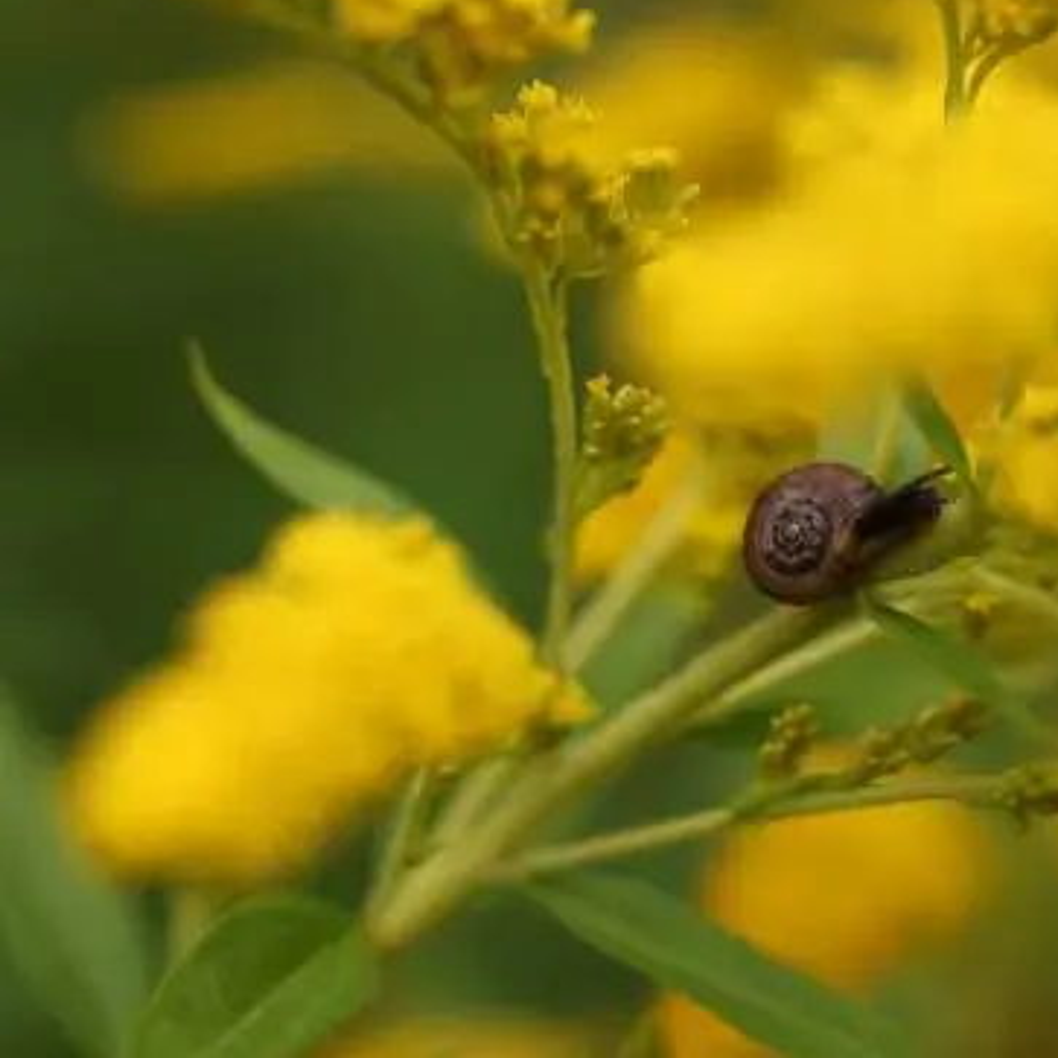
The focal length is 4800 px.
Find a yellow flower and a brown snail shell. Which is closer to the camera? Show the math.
Yellow flower: pixel (907, 266), depth ~ 33.9 cm
Brown snail shell: pixel (829, 529), depth ~ 40.5 cm
Comparison: 33.9 < 40.5
Closer: yellow flower
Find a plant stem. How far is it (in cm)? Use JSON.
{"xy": [802, 811], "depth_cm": 42.6}
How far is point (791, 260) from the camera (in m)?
0.337
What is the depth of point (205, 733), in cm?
35.7
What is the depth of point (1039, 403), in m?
0.407
